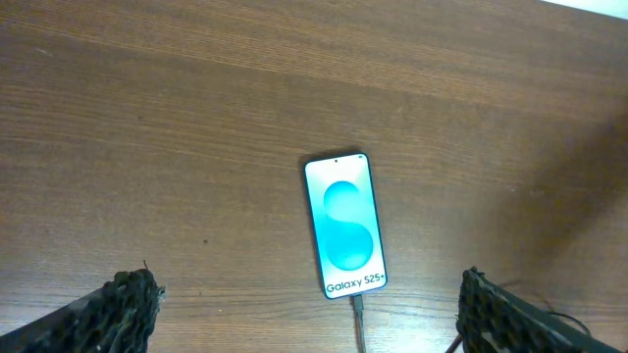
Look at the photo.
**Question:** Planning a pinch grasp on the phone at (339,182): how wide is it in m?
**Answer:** 0.075

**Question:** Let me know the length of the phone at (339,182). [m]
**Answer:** 0.157

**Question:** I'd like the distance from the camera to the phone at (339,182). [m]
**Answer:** 0.359

